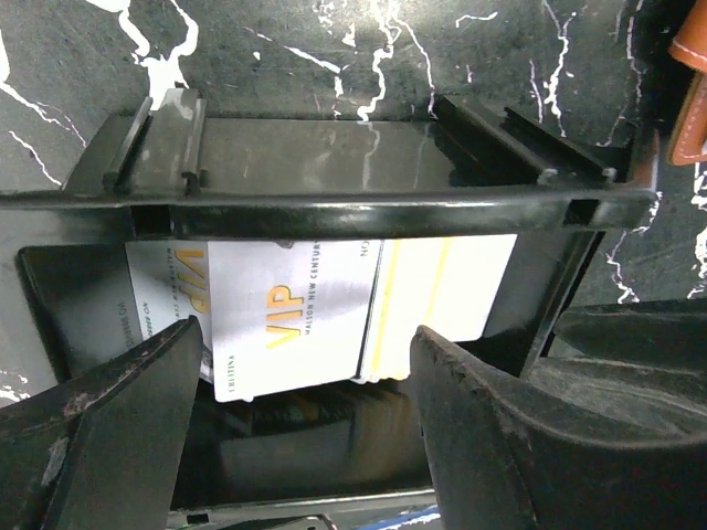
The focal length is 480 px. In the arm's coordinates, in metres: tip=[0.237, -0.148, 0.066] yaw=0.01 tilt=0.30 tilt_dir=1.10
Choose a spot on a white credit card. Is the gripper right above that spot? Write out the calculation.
White credit card: pixel (289, 287)
Where the gripper would land: (298, 310)
Gap right in the picture ≈ -0.003 m
Gap up in the picture ≈ 0.009 m
Picture right, in the arm's axes = (cos(yaw), sin(yaw)) = (cos(0.01), sin(0.01)) = (1.000, 0.010)
Picture up, in the arm's axes = (-sin(yaw), cos(yaw)) = (-0.010, 1.000)
Move = gap right * picture right + gap up * picture up = -0.003 * (1.000, 0.010) + 0.009 * (-0.010, 1.000) = (-0.003, 0.009) m
Goal = tip + move = (0.237, -0.148) + (-0.003, 0.009) = (0.234, -0.139) m
Distance to move = sqrt((-0.003)^2 + 0.009^2) = 0.009 m
Lined up (within 0.02 m)? 0.009 < 0.02, so yes
